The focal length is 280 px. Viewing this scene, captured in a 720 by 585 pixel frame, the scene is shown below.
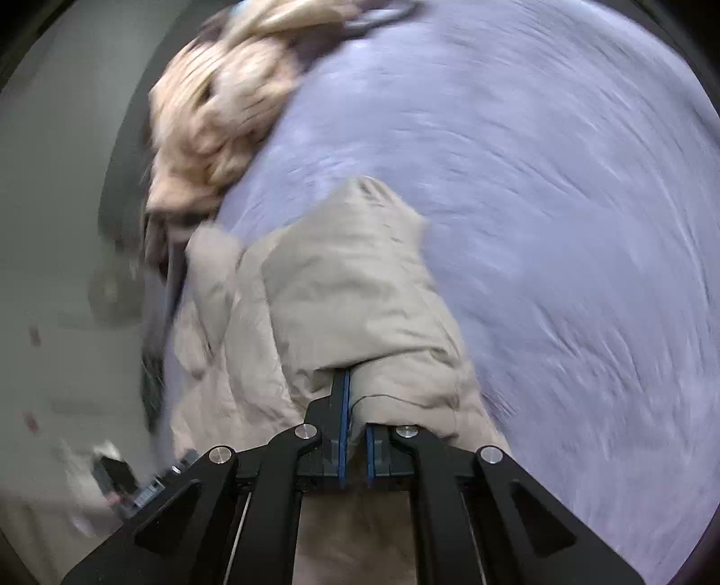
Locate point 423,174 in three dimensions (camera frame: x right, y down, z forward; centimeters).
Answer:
(3.9, -7.4, 13.8)

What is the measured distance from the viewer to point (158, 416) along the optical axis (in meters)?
0.78

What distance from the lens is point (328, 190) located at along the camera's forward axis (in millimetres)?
198

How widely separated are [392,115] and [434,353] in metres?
0.16

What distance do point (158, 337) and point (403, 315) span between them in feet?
2.93

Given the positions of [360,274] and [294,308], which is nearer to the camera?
[360,274]

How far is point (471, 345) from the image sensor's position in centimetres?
11.7

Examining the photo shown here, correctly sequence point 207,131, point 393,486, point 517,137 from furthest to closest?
point 207,131 → point 517,137 → point 393,486

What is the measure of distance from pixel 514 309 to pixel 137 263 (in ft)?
6.46

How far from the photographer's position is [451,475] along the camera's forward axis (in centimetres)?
5.9

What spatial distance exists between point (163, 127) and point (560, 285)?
524 millimetres

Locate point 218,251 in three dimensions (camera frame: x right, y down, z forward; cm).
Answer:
(-12.4, -5.1, 23.1)

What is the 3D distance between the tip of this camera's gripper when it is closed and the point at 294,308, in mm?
50

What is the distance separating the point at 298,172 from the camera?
0.758ft

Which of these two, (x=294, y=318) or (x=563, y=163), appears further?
(x=294, y=318)

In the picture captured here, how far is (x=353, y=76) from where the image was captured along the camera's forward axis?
0.615 feet

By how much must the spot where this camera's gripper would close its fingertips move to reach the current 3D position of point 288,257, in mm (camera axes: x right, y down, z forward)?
(-41, -68, 39)

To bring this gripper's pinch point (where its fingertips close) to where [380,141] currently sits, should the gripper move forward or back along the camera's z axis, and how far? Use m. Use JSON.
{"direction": "forward", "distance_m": 0.032}

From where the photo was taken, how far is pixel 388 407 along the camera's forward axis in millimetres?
87

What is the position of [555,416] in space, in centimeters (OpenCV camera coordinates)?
(8.3, 4.5, 8.5)

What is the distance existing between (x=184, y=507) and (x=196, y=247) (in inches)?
9.19

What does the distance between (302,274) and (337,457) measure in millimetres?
102

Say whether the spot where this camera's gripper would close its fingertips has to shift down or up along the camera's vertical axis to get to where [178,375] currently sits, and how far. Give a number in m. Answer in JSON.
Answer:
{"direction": "down", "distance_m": 0.122}

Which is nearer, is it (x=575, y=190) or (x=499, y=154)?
(x=575, y=190)

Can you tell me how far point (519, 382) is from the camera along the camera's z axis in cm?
9.9

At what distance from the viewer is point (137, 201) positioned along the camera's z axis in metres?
1.16

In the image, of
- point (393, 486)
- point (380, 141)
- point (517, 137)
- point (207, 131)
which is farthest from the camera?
point (207, 131)
